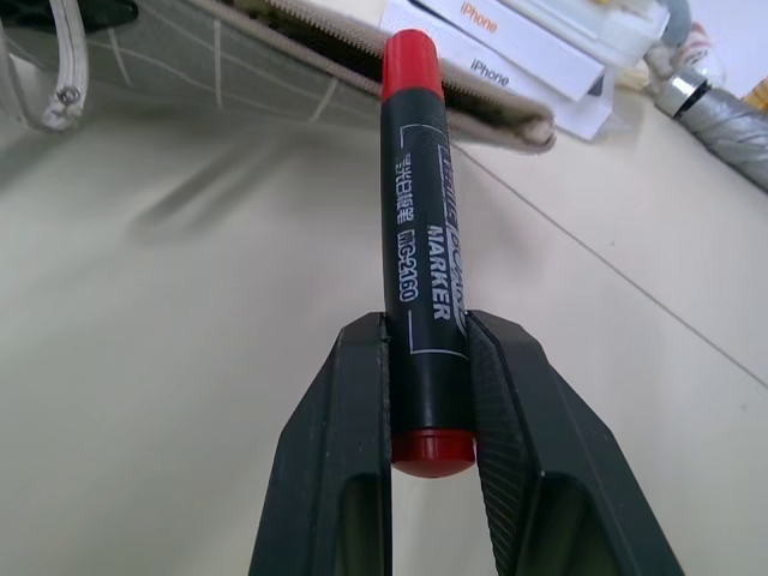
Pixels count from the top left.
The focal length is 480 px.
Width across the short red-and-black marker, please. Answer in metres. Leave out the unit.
0.016
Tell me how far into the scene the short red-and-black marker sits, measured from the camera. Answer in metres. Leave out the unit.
0.083
